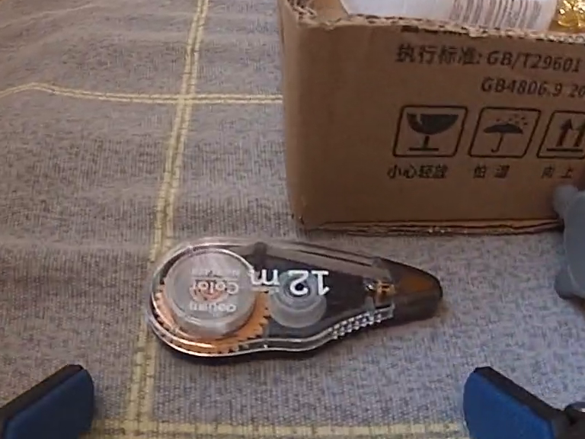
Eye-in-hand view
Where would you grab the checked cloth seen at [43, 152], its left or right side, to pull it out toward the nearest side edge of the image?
left

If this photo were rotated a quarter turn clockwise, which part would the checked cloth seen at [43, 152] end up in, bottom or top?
top

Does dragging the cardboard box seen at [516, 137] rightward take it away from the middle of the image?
yes

